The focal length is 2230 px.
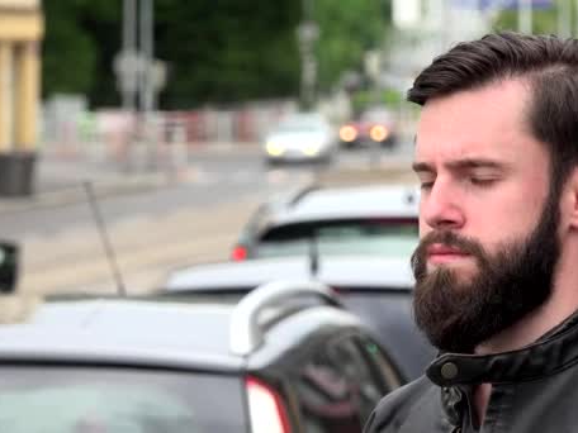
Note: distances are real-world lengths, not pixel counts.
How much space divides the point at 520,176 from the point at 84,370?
2.06 metres

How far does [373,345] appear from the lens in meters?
6.13

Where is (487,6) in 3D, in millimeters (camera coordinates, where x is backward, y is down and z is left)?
(-58071, -5473, -5175)

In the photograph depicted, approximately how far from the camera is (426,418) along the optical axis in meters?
2.97

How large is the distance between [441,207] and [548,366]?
251mm

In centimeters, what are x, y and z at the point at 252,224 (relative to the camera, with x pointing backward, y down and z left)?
(-1237, 5, 20)

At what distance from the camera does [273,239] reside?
1105cm

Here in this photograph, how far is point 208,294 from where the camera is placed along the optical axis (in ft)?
27.0

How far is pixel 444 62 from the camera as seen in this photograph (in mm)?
2903

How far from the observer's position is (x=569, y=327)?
280 centimetres

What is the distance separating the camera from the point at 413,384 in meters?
3.09

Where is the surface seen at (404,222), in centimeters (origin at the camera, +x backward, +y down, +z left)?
(-1093, 3, -57)

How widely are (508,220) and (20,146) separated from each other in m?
54.5

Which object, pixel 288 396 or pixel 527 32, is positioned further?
pixel 288 396

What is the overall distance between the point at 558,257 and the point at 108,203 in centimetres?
4421

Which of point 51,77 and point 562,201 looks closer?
point 562,201

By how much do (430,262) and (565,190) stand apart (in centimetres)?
20

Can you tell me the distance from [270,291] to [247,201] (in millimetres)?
41593

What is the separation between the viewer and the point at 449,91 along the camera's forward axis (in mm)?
2886

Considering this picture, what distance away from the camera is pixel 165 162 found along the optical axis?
6327 centimetres

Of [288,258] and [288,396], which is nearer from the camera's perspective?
[288,396]

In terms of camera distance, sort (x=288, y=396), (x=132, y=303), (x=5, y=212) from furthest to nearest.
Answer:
(x=5, y=212)
(x=132, y=303)
(x=288, y=396)

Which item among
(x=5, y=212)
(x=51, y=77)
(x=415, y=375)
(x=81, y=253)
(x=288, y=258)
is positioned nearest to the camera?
(x=415, y=375)
